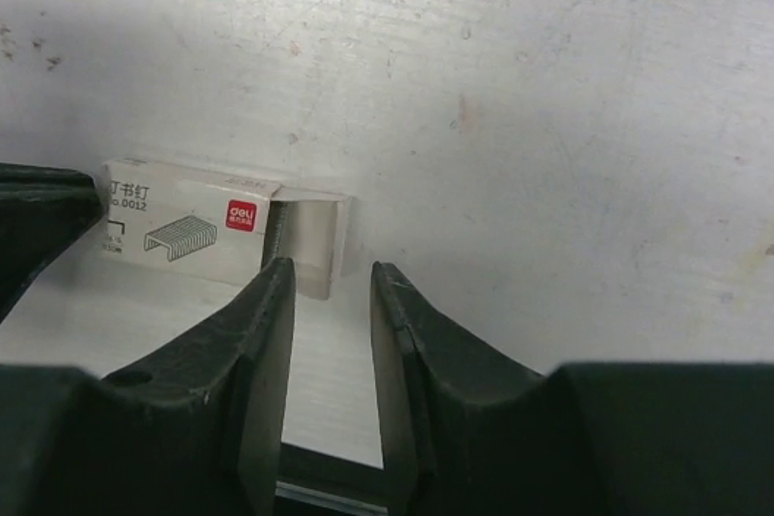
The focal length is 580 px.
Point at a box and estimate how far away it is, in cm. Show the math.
Location: (197, 223)
Edge pixels: (107, 208), (343, 247)
Apparent size = sqrt((343 - 107)^2 + (247 - 208)^2) = 239 px
Real size: about 7.3 cm
Distance = focal length * real size / apparent size = 580 * 7.3 / 239 = 17.7 cm
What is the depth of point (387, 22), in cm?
16.8
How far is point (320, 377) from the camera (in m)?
0.196
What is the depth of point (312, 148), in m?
0.179
